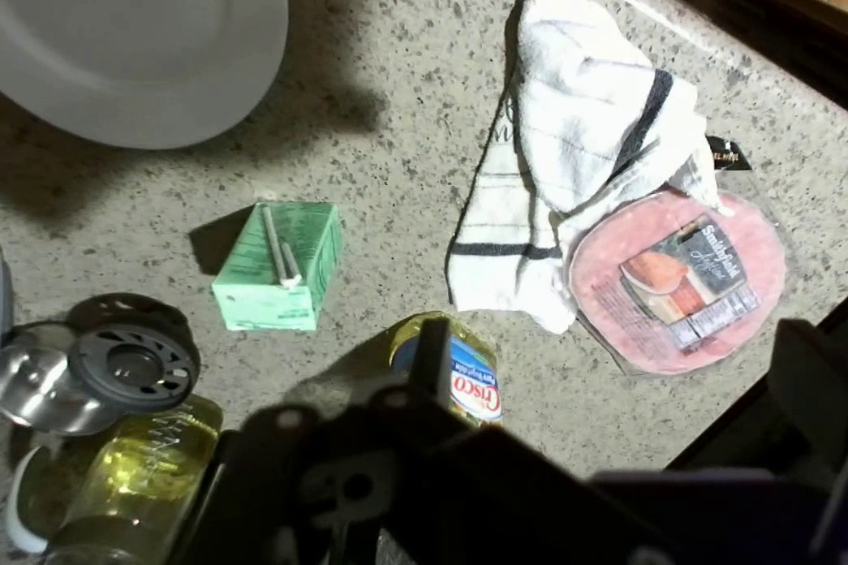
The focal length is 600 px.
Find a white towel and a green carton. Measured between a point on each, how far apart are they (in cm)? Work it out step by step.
White towel: pixel (591, 102), depth ≈ 40.0 cm
Green carton: pixel (277, 264), depth ≈ 40.9 cm
Gap across the image ≈ 24.0 cm
Depth gap = 40.9 − 40.0 = 0.9 cm
Straight-line distance = √(gap across the image² + depth gap²) = √(24.0² + 0.9²) = 24.0 cm
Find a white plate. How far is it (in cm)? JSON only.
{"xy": [136, 69], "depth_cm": 40.6}
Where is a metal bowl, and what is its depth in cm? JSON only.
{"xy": [43, 379], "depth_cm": 51.8}
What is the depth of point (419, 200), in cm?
48.5
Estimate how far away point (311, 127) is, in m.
0.45
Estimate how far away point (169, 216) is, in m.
0.48
